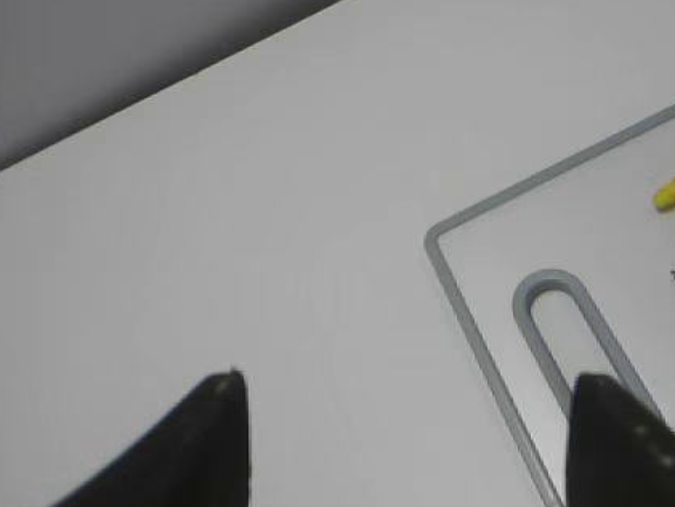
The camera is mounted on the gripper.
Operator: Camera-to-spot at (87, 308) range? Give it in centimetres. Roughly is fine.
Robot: Approx. 54 centimeters.
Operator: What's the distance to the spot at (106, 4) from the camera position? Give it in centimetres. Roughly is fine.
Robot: Approx. 57 centimeters.
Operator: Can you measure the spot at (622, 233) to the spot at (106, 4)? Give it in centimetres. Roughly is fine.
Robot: Approx. 39 centimeters.
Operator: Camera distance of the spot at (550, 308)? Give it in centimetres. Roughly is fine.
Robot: Approx. 42 centimeters.
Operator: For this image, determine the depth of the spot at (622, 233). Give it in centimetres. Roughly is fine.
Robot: Approx. 42 centimeters.
